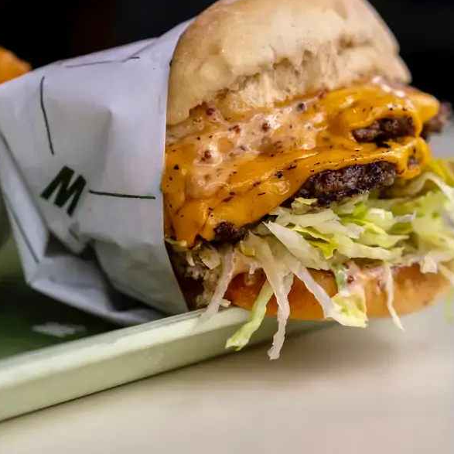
The bottom bun at column 377, row 303 is how far from the camera? Give it in centimeters. Reply in plain English. -> Looking through the camera, the bottom bun at column 377, row 303 is about 35.0 centimeters away.
Not the length, the width: how wide is the cheeseburger at column 310, row 164? Give it in centimeters. Reply in plain English. -> The estimated width of the cheeseburger at column 310, row 164 is 11.2 centimeters.
